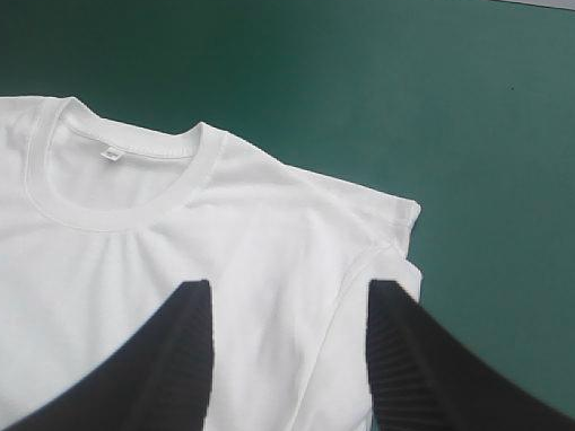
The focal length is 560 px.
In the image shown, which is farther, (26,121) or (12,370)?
(26,121)

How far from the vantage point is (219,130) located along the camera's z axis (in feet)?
1.699

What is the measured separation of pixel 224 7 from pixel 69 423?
632 mm

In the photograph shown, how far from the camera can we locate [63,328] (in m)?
0.420

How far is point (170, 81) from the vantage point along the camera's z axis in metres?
0.569

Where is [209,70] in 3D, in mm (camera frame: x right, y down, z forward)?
(-82, -153, 578)

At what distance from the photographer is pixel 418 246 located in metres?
0.455

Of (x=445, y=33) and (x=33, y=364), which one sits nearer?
(x=33, y=364)

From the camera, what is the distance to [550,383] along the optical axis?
0.394 m

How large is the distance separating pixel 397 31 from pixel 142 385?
0.593 m

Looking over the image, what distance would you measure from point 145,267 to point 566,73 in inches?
17.76

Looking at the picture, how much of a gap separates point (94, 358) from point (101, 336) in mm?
16

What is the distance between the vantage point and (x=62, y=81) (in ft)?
1.880

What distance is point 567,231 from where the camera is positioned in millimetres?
460

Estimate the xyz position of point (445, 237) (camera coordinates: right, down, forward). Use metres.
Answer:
(0.128, 0.018, 0.459)

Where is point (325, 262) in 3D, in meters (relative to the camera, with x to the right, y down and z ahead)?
(0.030, 0.037, 0.446)

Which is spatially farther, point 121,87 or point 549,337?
point 121,87

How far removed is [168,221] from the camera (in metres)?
0.471

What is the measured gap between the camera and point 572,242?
454 millimetres

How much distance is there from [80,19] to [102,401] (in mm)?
646

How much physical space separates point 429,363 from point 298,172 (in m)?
0.416
